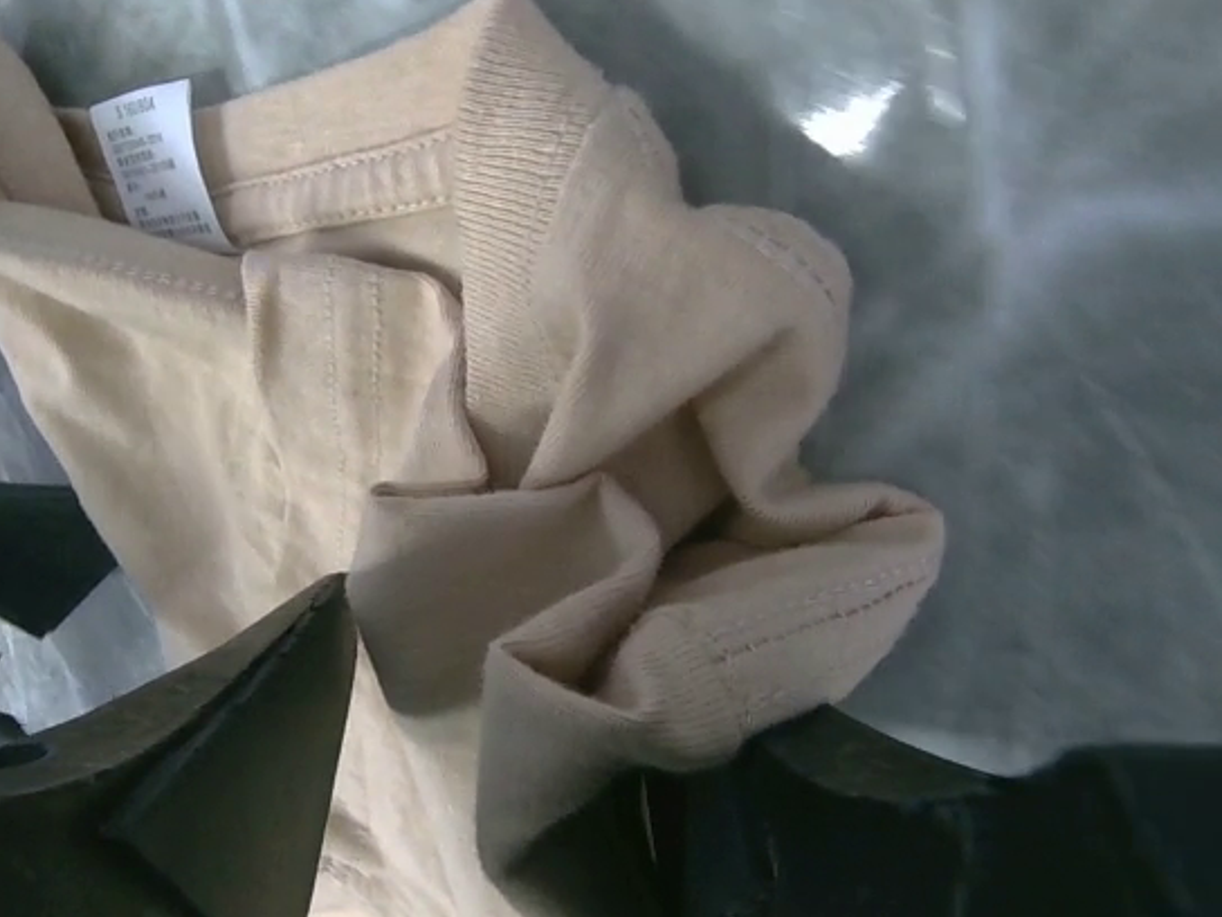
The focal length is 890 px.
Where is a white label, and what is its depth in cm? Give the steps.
Pixel: (153, 162)
Endpoints: (136, 91), (175, 239)
Size in the image = sqrt((175 - 136)^2 + (239 - 91)^2) = 153 px
True size ≈ 2.7 cm
Distance from the camera = focal length * true size / size in the image = 890 * 2.7 / 153 = 15.7 cm
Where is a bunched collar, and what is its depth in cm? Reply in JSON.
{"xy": [686, 536], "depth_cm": 11.4}
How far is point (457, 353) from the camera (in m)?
0.13
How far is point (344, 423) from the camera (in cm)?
15.7
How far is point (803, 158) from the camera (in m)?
0.10
